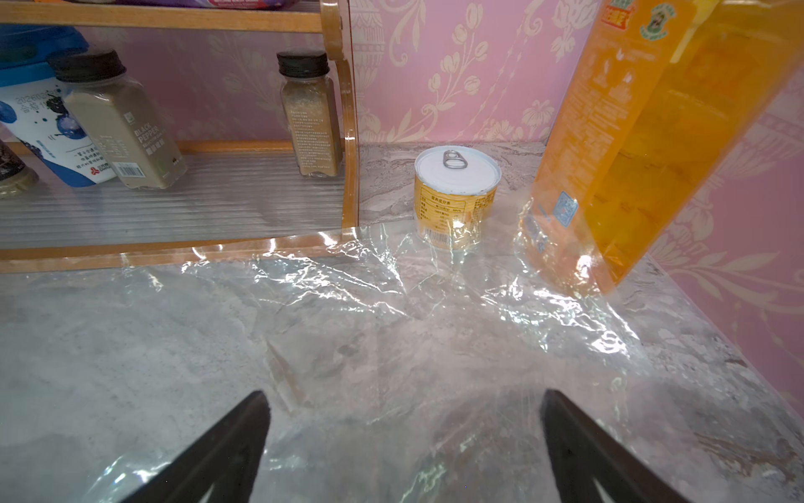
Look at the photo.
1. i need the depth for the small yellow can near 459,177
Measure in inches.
9.5
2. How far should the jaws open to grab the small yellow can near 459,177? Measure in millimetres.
68
